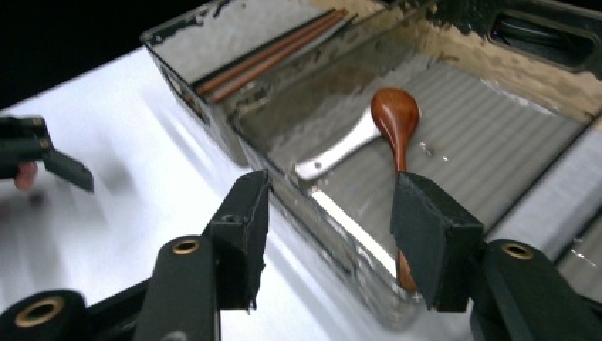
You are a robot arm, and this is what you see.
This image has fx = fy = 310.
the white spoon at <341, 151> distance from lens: 27 cm
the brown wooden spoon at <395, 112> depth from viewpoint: 26 cm
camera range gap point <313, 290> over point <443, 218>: 13 cm
